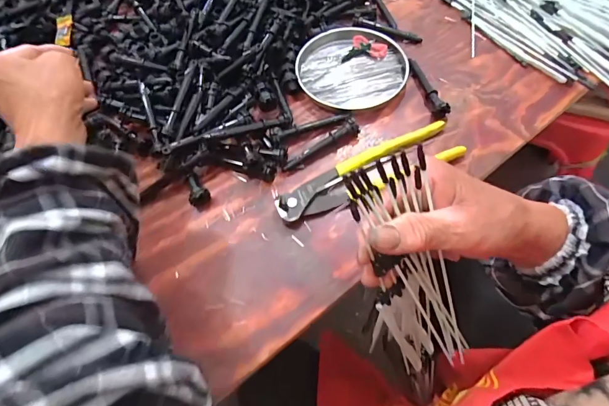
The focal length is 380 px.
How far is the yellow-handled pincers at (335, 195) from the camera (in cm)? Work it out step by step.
Edge pixels: (282, 220), (465, 146)
True span ≈ 20.5 cm
Span in pixels = √((465 - 282)² + (220 - 146)²) = 197 px
Distance from the camera = focal length · true span / span in pixels = 380 · 20.5 / 197 = 39.5 cm
